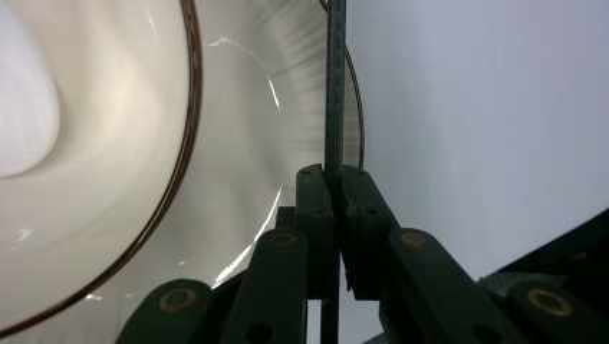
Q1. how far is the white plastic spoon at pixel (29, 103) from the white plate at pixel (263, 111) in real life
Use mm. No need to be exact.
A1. 74mm

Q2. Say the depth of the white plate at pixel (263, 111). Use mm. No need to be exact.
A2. 127mm

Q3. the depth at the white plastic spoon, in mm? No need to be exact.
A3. 89mm

